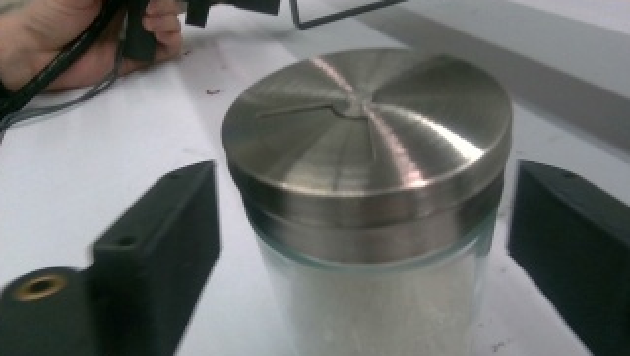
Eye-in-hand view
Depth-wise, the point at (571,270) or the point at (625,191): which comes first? point at (571,270)
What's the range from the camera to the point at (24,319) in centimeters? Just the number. 5.6
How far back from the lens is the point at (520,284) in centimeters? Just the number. 19.4
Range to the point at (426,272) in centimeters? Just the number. 10.1
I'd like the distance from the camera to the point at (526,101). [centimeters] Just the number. 32.9
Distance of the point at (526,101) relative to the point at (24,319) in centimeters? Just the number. 35.0
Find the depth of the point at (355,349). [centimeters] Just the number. 11.6
